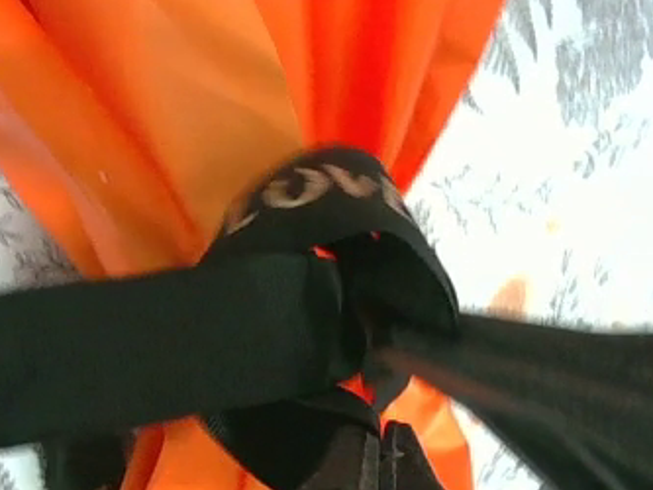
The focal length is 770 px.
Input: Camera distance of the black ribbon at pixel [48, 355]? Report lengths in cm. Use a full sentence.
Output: The distance between the lens and the black ribbon at pixel [48, 355] is 12.5 centimeters.
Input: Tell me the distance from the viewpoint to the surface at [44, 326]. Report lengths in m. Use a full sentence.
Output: Relative to the camera, the surface at [44, 326] sits at a depth of 0.126 meters.
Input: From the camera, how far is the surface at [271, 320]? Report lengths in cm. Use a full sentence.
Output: From where the picture was taken, the surface at [271, 320] is about 13.1 centimeters away.
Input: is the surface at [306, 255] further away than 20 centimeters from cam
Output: No.
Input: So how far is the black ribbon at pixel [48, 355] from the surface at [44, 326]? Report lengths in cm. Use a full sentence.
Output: A string stretched from the black ribbon at pixel [48, 355] to the surface at [44, 326] would measure 0.5 centimeters.
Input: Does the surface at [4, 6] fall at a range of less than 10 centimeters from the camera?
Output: No.
